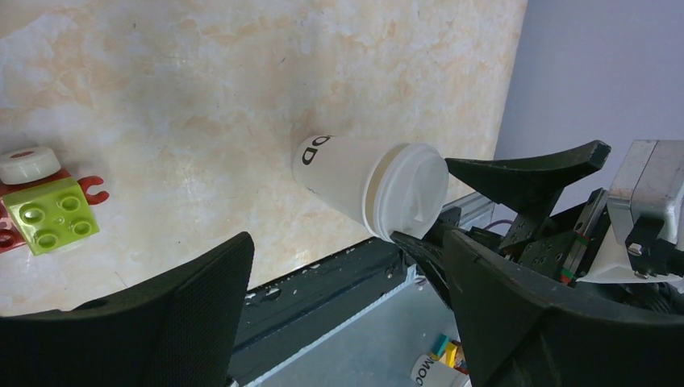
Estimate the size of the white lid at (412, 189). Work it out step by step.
Real span ≈ 7.5 cm
Opposite edges: (399, 230), (428, 145)
Span in the image = √((428 - 399)² + (230 - 145)²) = 90 px
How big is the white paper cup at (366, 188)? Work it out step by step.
Real span ≈ 14.4 cm
Opposite edges: (299, 183), (445, 196)
Span in the image = √((445 - 299)² + (196 - 183)²) = 147 px
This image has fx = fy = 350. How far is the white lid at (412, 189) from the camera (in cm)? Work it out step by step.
Depth = focal length · real span / span in the image = 350 · 7.5 / 90 = 29.2 cm
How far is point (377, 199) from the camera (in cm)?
27.7
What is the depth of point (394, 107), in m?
0.460
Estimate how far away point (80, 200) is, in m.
0.195
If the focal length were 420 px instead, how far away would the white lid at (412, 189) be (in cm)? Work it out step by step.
Depth = focal length · real span / span in the image = 420 · 7.5 / 90 = 35.0 cm
